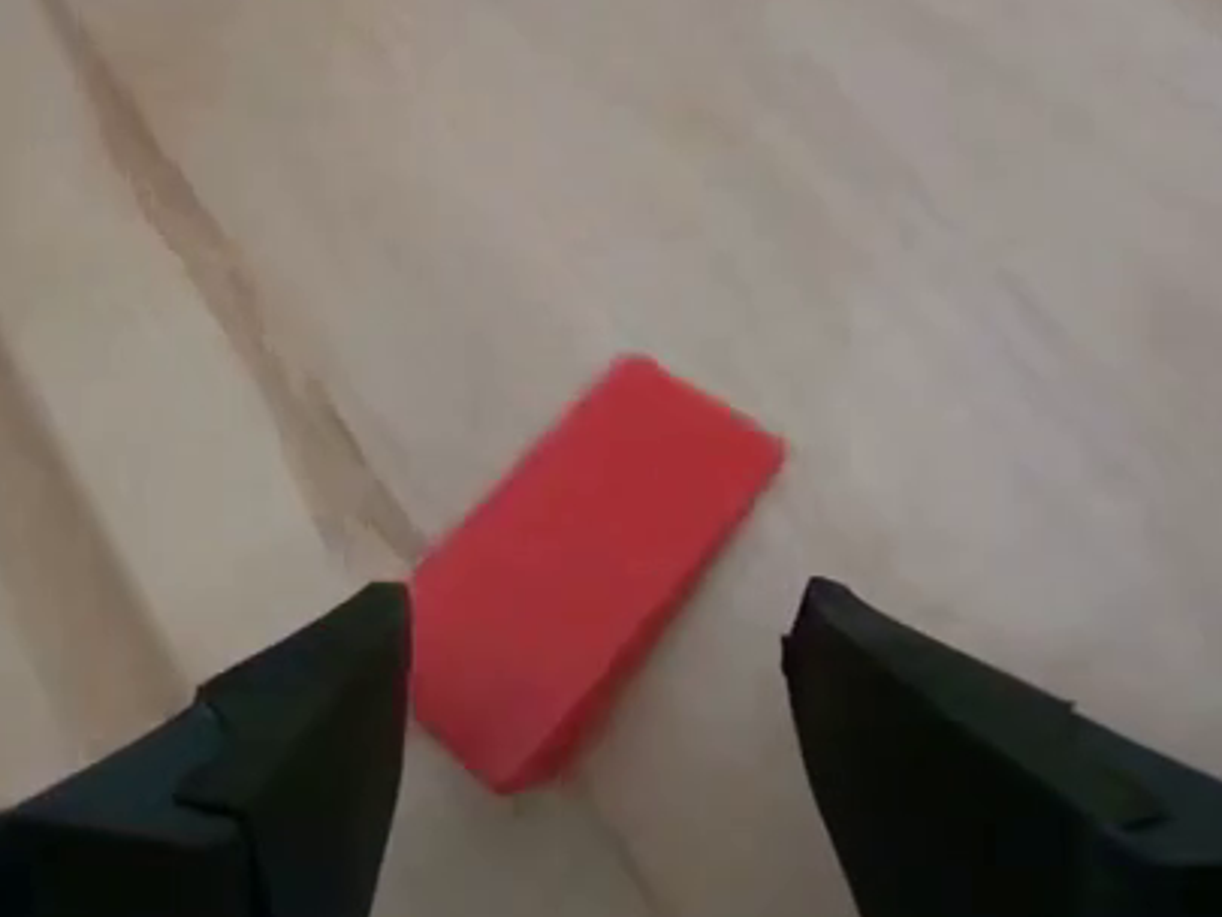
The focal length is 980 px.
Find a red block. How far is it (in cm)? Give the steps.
Location: (550, 583)
Edges: (439, 737), (692, 388)
Size in the image = √((692 - 439)² + (737 - 388)²) = 431 px
Real size ≈ 6.0 cm
Distance from the camera = focal length · real size / size in the image = 980 · 6.0 / 431 = 13.6 cm
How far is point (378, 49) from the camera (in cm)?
18.5
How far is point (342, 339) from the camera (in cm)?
17.2
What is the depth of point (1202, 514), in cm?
12.8
